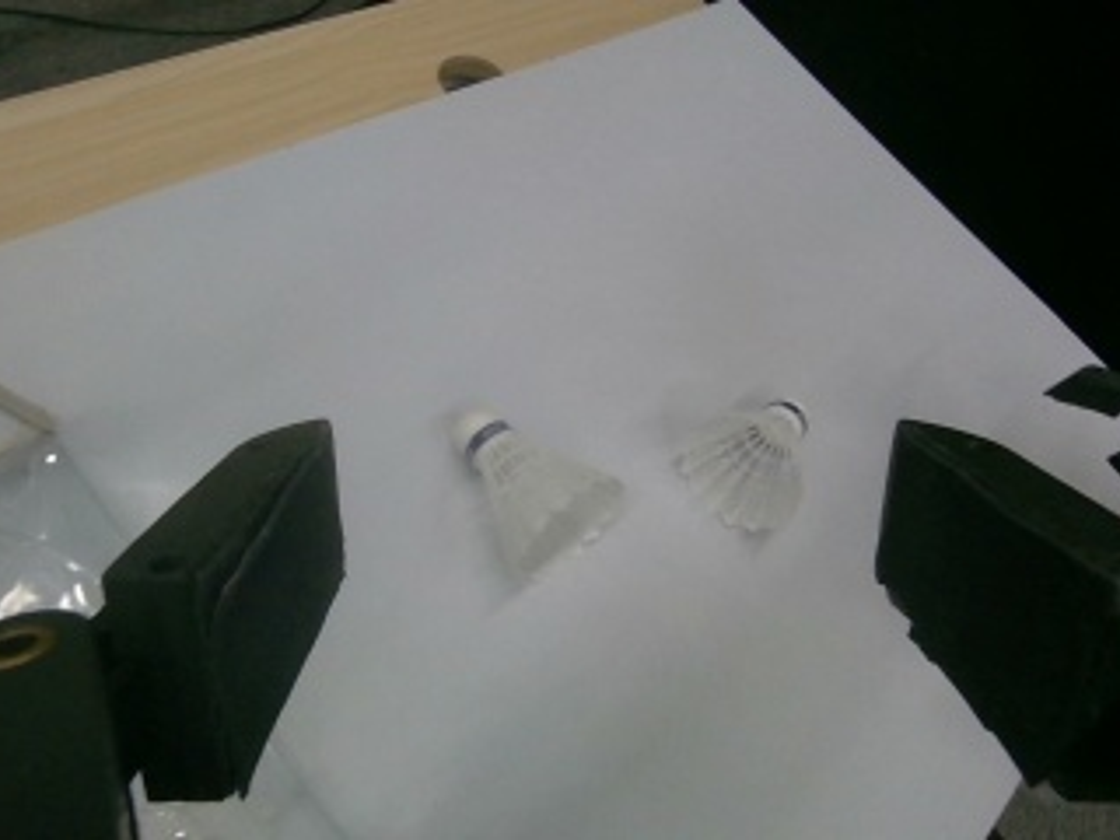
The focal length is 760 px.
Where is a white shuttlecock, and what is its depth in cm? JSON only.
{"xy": [554, 498], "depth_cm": 31.1}
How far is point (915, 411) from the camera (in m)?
0.467
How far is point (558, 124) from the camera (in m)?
0.488
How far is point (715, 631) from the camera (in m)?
0.365
